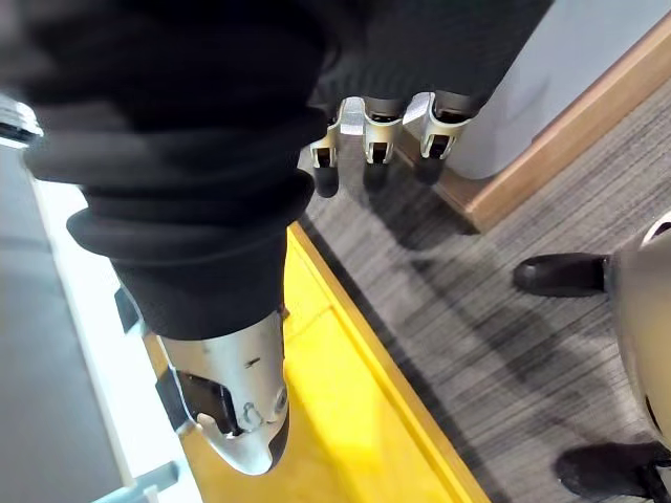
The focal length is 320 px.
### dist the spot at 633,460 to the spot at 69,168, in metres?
0.716 m

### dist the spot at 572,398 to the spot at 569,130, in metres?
0.410 m

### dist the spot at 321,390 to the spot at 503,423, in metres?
0.336 m

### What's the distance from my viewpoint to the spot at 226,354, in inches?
2.4 in

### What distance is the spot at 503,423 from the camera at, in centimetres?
55.6 cm

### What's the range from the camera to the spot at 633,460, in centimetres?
46.2 cm

